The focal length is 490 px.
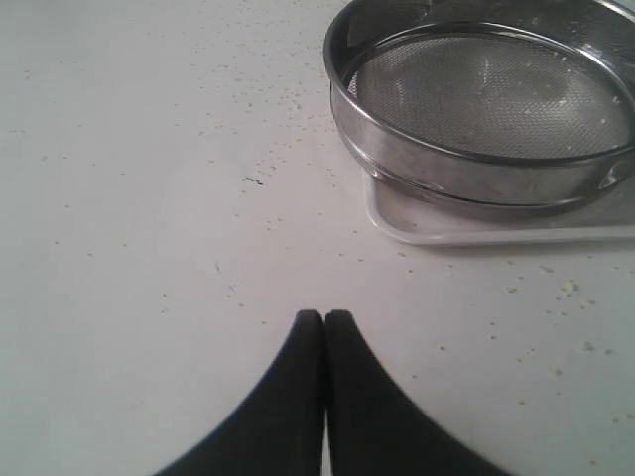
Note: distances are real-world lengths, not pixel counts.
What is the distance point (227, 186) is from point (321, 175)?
6.2cm

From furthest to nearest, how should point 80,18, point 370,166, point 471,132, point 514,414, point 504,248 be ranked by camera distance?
point 80,18 > point 471,132 > point 370,166 > point 504,248 > point 514,414

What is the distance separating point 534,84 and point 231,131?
0.710ft

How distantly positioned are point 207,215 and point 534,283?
18.9 centimetres

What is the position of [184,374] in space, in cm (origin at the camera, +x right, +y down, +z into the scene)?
(-6.3, 7.5, 23.3)

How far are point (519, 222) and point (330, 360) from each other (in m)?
0.215

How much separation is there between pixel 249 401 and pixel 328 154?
0.262 m

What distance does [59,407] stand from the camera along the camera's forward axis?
0.228 metres

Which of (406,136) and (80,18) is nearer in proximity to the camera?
(406,136)

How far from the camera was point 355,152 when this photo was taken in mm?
297

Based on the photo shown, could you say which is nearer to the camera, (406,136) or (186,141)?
(406,136)

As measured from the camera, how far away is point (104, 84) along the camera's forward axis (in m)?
0.412

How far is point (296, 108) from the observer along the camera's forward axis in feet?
1.202

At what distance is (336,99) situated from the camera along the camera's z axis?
0.922 feet

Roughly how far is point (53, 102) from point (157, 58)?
0.093m

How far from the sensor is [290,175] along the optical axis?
320 millimetres

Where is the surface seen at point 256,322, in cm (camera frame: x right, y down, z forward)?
(-3.0, 5.4, 24.9)

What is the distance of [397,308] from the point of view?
247 millimetres

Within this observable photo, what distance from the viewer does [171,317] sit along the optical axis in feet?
0.836

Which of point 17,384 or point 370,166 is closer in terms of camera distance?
point 17,384

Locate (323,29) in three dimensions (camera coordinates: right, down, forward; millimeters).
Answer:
(7, -167, 438)

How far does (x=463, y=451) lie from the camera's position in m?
0.064

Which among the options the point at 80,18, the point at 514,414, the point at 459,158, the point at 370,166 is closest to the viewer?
the point at 514,414
